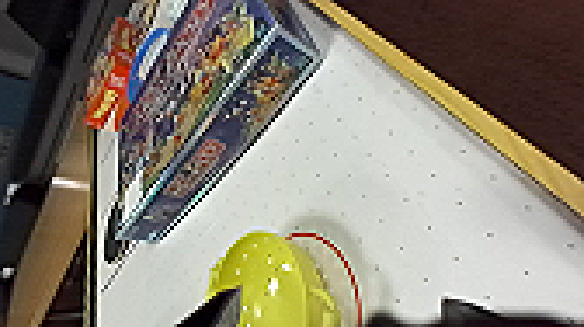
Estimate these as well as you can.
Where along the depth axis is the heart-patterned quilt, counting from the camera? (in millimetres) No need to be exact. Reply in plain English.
I'd need a view that shows the heart-patterned quilt, and this one doesn't.
